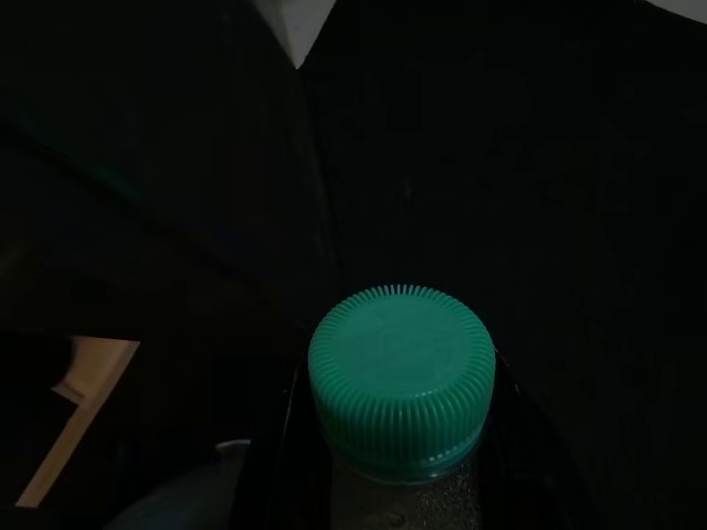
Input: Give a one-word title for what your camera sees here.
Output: Darkness
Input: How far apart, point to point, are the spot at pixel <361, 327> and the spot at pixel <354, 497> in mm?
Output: 29 millimetres
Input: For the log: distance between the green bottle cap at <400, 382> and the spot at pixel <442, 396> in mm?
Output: 6 millimetres
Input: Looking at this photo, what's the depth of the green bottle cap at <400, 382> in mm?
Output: 68 millimetres
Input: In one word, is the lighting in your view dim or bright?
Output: Dim
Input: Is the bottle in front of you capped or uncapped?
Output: The bottle is capped.
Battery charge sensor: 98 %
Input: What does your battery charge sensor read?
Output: 98 %
